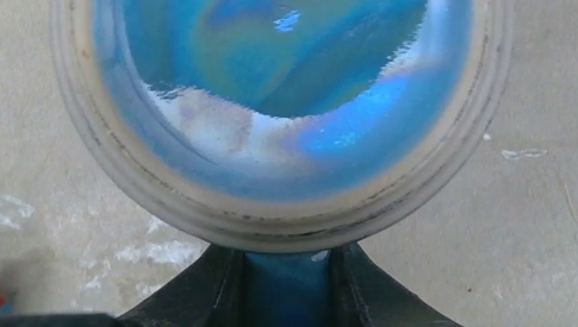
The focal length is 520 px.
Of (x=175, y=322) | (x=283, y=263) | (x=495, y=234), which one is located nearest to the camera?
(x=175, y=322)

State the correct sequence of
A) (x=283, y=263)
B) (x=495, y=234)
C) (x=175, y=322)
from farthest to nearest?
1. (x=495, y=234)
2. (x=283, y=263)
3. (x=175, y=322)

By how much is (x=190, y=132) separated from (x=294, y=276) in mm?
38

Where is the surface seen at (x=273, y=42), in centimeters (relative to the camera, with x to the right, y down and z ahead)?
(-0.2, -2.0, 8.4)

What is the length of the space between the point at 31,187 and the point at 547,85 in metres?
0.206

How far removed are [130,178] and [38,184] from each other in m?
0.139

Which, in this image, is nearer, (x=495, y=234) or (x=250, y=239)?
(x=250, y=239)

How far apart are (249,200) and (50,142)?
148mm

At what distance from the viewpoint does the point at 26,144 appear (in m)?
0.205

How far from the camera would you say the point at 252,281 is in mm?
105

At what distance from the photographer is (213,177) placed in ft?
0.283

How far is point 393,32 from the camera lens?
8.3 centimetres

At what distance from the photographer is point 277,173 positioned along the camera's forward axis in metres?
0.086

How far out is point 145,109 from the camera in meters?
0.086

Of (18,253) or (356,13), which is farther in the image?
(18,253)

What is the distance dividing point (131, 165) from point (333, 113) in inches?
1.36

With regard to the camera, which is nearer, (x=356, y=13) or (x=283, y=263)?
(x=356, y=13)

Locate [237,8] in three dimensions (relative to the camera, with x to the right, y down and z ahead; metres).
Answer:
(-0.008, -0.025, 0.084)

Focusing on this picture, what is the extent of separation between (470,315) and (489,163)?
6.1cm

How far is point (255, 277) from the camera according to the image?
10.5 centimetres

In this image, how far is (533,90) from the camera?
19.8 centimetres

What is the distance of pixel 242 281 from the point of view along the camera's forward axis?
100 millimetres

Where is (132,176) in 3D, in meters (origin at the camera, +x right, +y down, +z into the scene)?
(-0.026, 0.002, 0.087)
